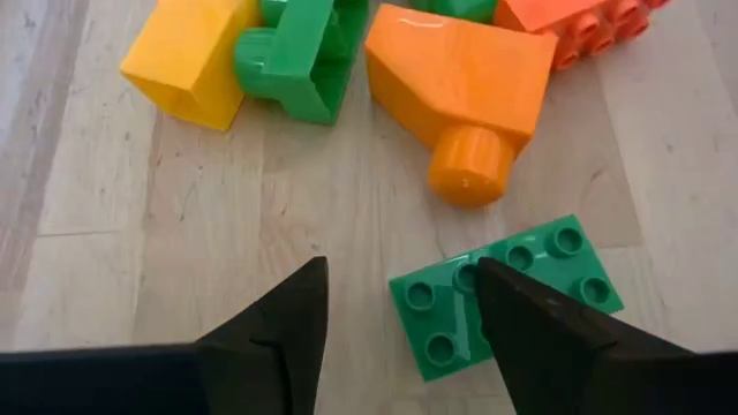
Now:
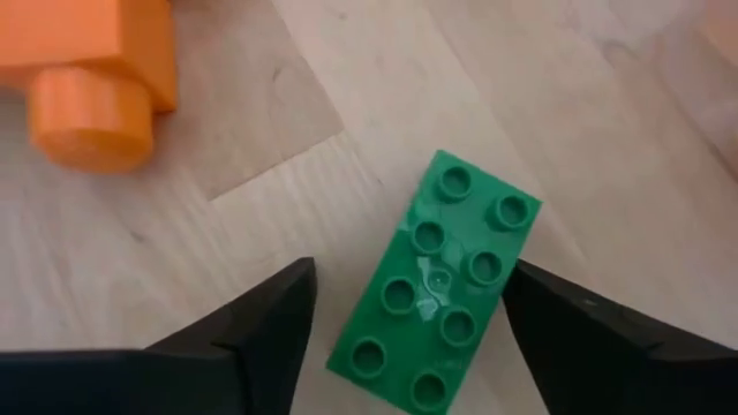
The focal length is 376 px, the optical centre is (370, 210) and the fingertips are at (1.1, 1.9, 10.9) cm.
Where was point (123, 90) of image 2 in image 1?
[505, 153]
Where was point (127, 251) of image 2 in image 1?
[431, 259]
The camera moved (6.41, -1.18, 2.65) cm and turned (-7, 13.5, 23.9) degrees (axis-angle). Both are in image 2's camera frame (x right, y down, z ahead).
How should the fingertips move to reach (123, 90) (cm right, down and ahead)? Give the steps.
Match in image 1: (505, 153)
Lens distortion: small
Without the rotation = (505, 153) rotated by (7, -13.5, -23.9) degrees = (373, 78)
Parallax in x = 373 − 123 = 250 px
Pixels from centre = 373 − 370 = 3 px
Depth = (focal length × move right − pixels from centre × move ahead) ÷ parallax = (376 × 6.41 − 3 × 2.65) ÷ 250 = (2410.16 − 7.95) ÷ 250 = 2402.21 ÷ 250 = 9.6 cm
Right of the camera = (x − centre x) × depth ÷ focal length = (123 − 370) × 9.6 ÷ 376 = -6.3 cm
Down from the camera = (y − centre y) × depth ÷ focal length = (90 − 210) × 9.6 ÷ 376 = -3.1 cm
From the fingertips = (right, down, depth) − fingertips = (-6.3, -3.1, 9.6) − (1.1, 1.9, 10.9) = (-7.4, -5.0, -1.3) cm
If I closed now, would that point be between the fingertips? no
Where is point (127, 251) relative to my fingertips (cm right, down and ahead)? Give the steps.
Match in image 1: (431, 259)
Lens distortion: small
Without the rotation = (431, 259) rotated by (7, -13.5, -23.9) degrees = (349, 203)
Parallax in x = 349 − 127 = 222 px
Pixels from centre = 349 − 370 = -21 px
Depth = (focal length × move right − pixels from centre × move ahead) ÷ parallax = (376 × 6.41 − (-21) × 2.65) ÷ 222 = (2410.16 − (-55.65)) ÷ 222 = 2465.81 ÷ 222 = 11.1 cm
Right of the camera = (x − centre x) × depth ÷ focal length = (127 − 370) × 11.1 ÷ 376 = -7.2 cm
Down from the camera = (y − centre y) × depth ÷ focal length = (251 − 210) × 11.1 ÷ 376 = 1.2 cm
From the fingertips = (right, down, depth) − fingertips = (-7.2, 1.2, 11.1) − (1.1, 1.9, 10.9) = (-8.3, -0.7, 0.2) cm
If I closed now, would that point be between the fingertips? no
